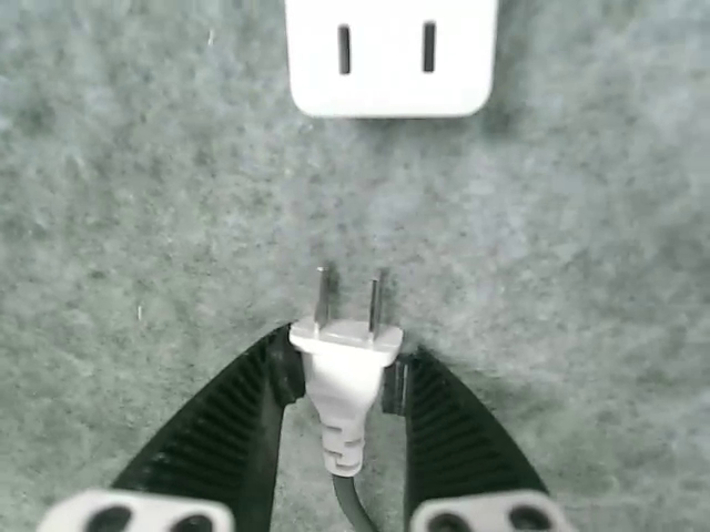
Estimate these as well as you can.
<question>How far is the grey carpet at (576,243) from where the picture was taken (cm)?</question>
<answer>9.6 cm</answer>
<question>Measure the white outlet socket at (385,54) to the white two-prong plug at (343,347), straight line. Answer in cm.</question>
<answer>5.9 cm</answer>
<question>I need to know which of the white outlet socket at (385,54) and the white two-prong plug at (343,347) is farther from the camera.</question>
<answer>the white two-prong plug</answer>
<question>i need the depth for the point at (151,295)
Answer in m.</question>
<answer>0.128 m</answer>
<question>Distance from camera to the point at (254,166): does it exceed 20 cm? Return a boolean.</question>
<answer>false</answer>
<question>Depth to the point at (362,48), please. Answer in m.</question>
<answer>0.072 m</answer>
